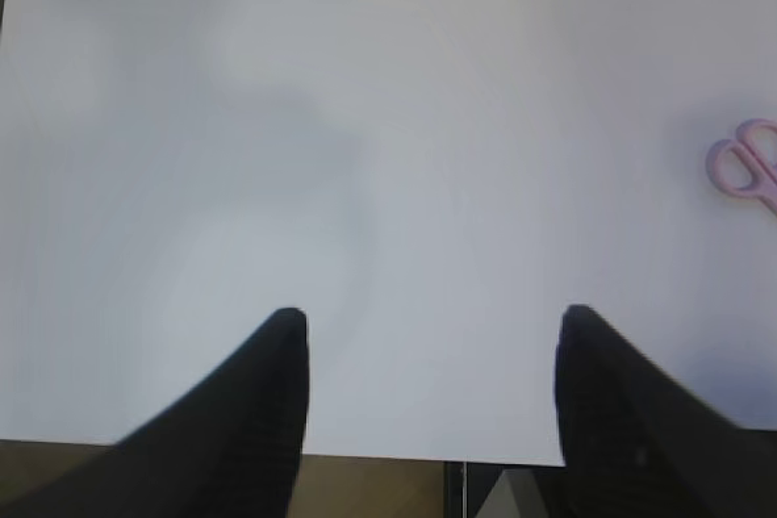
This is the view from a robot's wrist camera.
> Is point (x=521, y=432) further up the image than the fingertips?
No.
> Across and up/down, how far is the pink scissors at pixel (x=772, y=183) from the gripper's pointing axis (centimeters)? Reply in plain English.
In the end effector's frame, pointing the fingers straight at the pink scissors at pixel (x=772, y=183) calls for a shift of 20 cm to the right and 7 cm down.
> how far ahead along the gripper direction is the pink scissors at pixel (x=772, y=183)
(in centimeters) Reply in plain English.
Still 26 cm.
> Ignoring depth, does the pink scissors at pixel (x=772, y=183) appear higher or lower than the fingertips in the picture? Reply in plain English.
In the picture, the pink scissors at pixel (x=772, y=183) appears higher than the fingertips.
